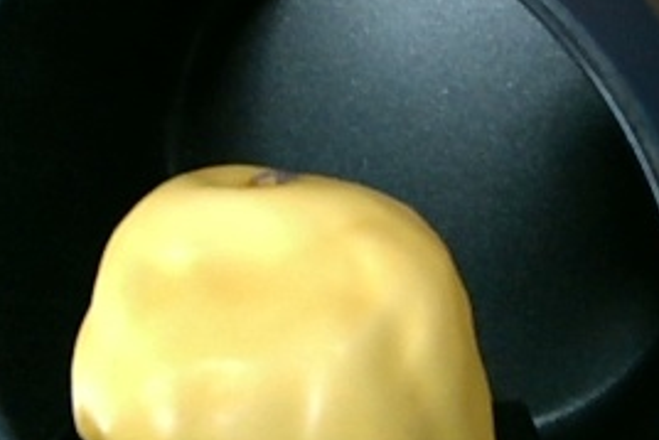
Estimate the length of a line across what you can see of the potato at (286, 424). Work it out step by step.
Real span ~ 5.6 cm
Opposite edges: (77, 428), (493, 421)
Span in the image = sqrt((493 - 77)**2 + (428 - 421)**2) = 416 px
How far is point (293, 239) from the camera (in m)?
0.125
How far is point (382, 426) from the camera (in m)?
0.118
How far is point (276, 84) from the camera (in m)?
0.262
